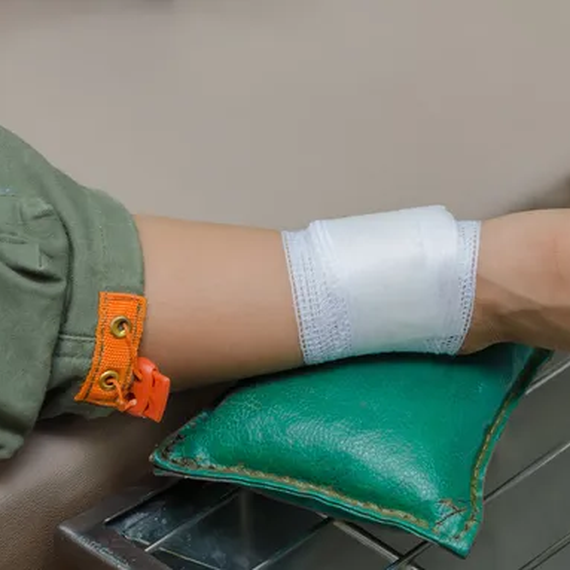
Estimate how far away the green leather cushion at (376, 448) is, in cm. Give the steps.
Edge pixels: (153, 450), (474, 541)
True size ~ 16.6 cm
Apparent size = sqrt((474 - 153)**2 + (541 - 450)**2) = 334 px
Focal length ~ 2950 px
Depth = focal length * true size / apparent size = 2950 * 16.6 / 334 = 146.6 cm
